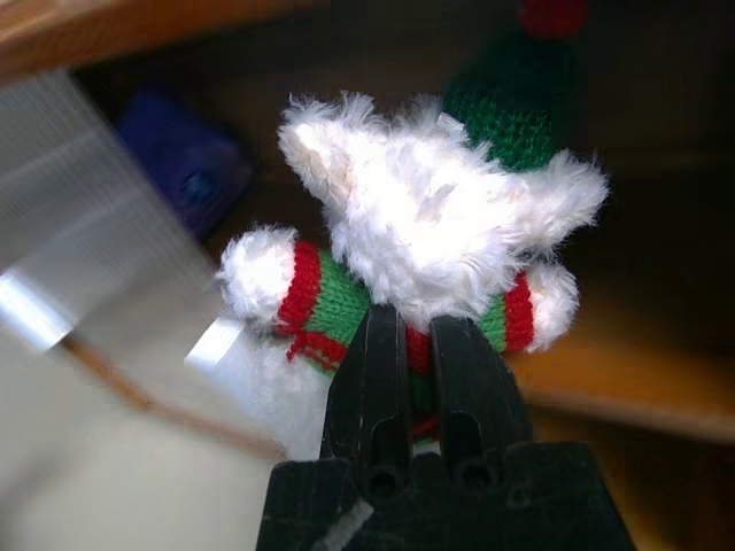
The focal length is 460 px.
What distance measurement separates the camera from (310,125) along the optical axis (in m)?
0.117

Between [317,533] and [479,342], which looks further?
[479,342]

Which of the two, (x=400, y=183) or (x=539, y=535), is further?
(x=400, y=183)

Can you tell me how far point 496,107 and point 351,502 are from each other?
0.118 m

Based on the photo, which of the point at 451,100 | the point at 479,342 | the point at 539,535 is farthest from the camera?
the point at 451,100

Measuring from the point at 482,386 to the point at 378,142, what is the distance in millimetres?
65

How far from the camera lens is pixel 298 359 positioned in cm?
14.9

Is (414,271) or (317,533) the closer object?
(317,533)

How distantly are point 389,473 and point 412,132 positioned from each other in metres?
0.082

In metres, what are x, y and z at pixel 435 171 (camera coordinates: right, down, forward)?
(0.018, -0.025, 0.109)

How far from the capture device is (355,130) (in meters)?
0.116

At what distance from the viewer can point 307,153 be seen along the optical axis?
0.117 metres

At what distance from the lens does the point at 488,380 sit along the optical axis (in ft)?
0.280

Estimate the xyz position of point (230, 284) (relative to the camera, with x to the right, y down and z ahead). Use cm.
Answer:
(-3.8, 0.3, 13.3)

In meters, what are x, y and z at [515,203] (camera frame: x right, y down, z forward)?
(0.039, -0.018, 0.113)

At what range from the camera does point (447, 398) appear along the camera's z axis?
0.081m

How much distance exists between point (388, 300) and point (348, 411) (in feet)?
0.126

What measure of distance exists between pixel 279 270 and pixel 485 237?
5.8 cm

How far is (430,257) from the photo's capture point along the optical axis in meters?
0.104

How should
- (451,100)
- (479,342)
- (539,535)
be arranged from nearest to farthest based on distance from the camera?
(539,535) < (479,342) < (451,100)

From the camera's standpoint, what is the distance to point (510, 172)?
0.117 metres

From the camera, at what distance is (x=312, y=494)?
63mm

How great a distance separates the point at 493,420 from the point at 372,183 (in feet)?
0.205
